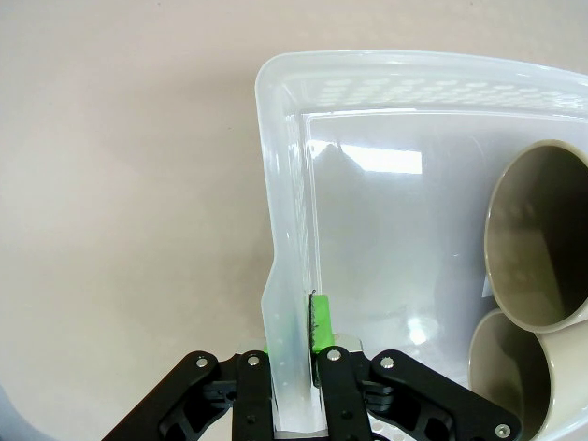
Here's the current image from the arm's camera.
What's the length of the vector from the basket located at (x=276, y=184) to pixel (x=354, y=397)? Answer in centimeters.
6.9 centimeters
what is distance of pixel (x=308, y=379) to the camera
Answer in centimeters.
11.4 centimeters
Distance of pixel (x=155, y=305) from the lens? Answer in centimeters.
21.9 centimeters
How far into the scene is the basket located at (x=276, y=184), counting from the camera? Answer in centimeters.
10.9 centimeters
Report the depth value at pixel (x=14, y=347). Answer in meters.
0.259 meters
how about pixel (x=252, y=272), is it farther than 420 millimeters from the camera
No
